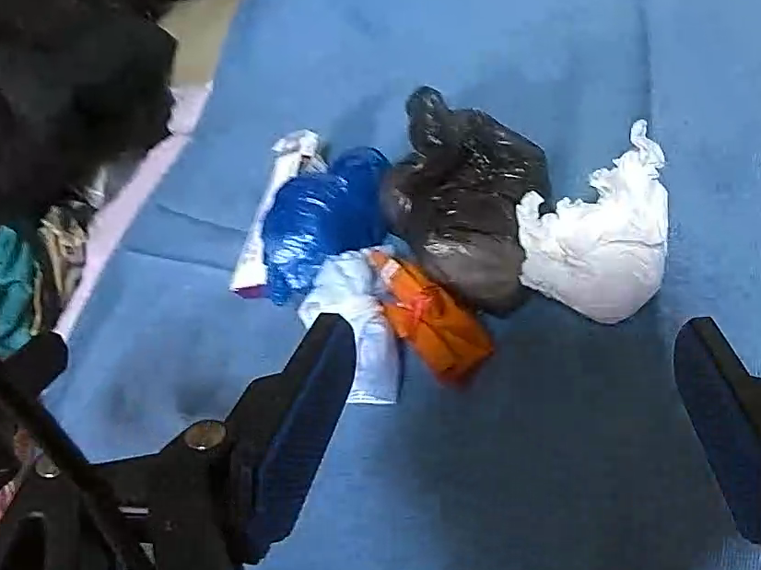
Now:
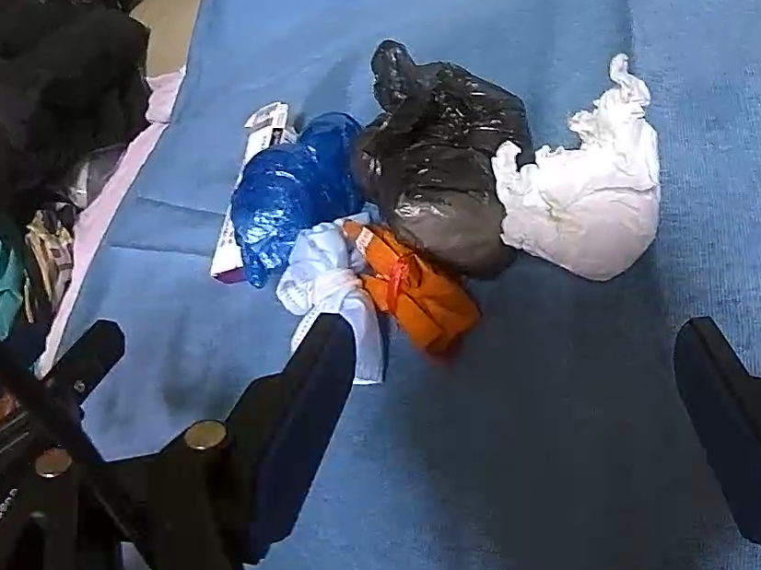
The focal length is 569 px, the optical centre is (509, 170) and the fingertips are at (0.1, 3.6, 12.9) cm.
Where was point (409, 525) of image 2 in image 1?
[416, 536]
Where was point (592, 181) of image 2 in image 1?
[607, 233]
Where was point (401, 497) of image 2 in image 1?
[409, 511]
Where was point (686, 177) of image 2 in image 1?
[693, 234]
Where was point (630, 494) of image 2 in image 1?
[625, 516]
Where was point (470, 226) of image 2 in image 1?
[492, 265]
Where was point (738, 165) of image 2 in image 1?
[742, 226]
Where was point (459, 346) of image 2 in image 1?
[473, 375]
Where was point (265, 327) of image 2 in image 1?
[283, 342]
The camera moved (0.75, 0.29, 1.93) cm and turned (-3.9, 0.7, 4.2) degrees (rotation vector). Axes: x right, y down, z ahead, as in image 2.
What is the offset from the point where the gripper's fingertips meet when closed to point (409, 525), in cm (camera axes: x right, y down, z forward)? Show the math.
In image 1: (416, 536)
Lens distortion: too large to triangulate
Estimated depth ≈ 17.8 cm
Right of the camera ≈ -3.7 cm
Down from the camera ≈ 13.1 cm
Offset = (right, down, depth) - fingertips = (-3.7, 13.1, 17.8) - (0.1, 3.6, 12.9) = (-3.8, 9.5, 4.9) cm
Would the fingertips close on that exact spot? no
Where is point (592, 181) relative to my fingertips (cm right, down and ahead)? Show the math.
In image 1: (607, 233)
Lens distortion: too large to triangulate
Estimated depth ≈ 19.3 cm
Right of the camera = (x - centre x) × depth / focal length = (592 - 509) × 19.3 / 569 = 2.8 cm
Down from the camera = (y - centre y) × depth / focal length = (181 - 170) × 19.3 / 569 = 0.4 cm
Offset = (right, down, depth) - fingertips = (2.8, 0.4, 19.3) - (0.1, 3.6, 12.9) = (2.7, -3.2, 6.4) cm
Would the fingertips close on that exact spot? no
